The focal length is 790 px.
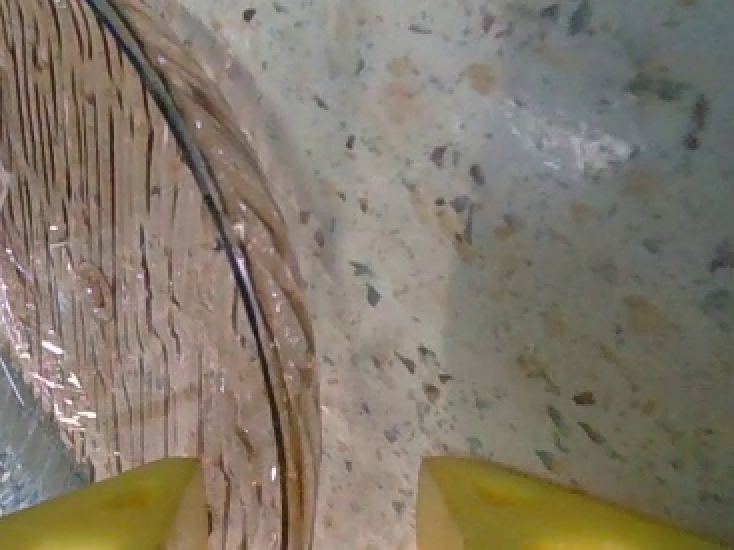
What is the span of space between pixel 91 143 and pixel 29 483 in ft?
0.369

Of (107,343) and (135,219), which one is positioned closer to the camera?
(135,219)

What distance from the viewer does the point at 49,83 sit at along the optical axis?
124 millimetres

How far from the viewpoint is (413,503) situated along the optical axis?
0.338ft

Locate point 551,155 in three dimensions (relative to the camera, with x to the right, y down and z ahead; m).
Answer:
(0.016, -0.011, 0.072)

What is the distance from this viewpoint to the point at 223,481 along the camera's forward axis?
13.2 cm

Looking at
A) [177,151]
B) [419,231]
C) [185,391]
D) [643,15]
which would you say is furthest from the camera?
[185,391]

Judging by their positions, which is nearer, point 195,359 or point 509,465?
point 509,465

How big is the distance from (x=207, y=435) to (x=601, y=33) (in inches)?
3.66

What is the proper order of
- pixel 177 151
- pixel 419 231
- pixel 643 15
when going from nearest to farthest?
1. pixel 643 15
2. pixel 419 231
3. pixel 177 151

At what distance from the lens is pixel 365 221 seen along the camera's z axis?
0.090 metres

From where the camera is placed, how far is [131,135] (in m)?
0.114

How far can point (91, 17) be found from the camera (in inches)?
4.26

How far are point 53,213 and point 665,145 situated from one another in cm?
11.3

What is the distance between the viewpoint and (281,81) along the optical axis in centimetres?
9.1

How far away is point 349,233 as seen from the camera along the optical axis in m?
0.093

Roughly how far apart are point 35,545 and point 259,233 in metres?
0.044

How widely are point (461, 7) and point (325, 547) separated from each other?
84 millimetres

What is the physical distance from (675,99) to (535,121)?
0.013 m

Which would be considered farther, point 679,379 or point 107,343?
point 107,343

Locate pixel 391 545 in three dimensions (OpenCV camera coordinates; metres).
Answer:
(0.003, 0.036, 0.110)

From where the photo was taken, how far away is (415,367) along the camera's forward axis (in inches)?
3.68

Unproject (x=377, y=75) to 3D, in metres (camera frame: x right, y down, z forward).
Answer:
(0.001, -0.021, 0.081)
